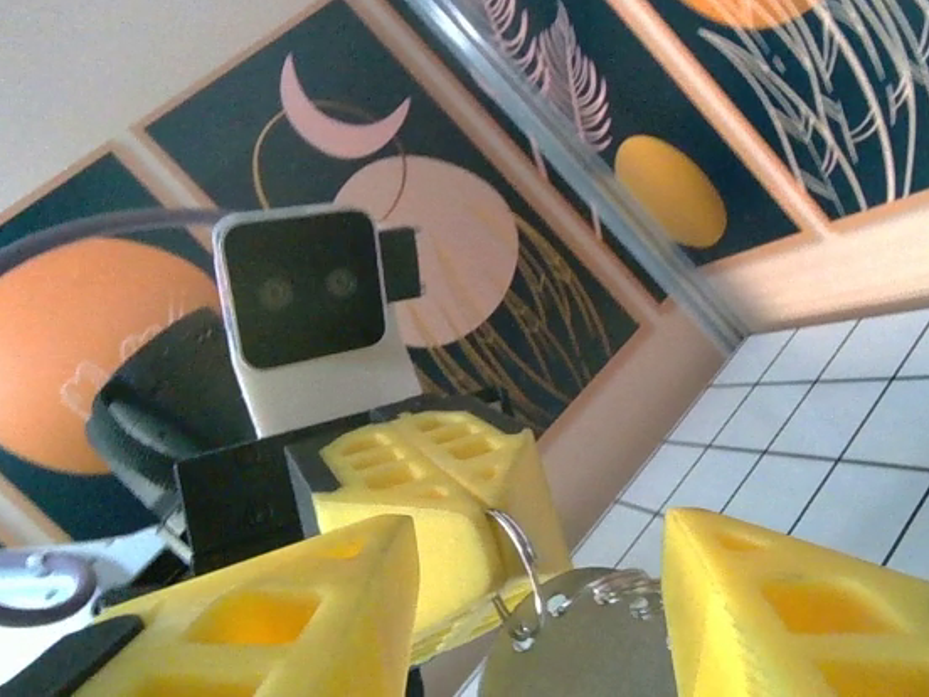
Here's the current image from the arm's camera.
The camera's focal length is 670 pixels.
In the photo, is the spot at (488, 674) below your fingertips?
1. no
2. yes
2.
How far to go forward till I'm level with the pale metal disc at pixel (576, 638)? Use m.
0.007m.
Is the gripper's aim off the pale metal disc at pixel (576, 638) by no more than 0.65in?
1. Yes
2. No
2.
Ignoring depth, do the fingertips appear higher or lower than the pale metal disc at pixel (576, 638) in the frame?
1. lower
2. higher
2.
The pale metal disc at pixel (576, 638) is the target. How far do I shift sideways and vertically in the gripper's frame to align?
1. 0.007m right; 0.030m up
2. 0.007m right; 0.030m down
2.
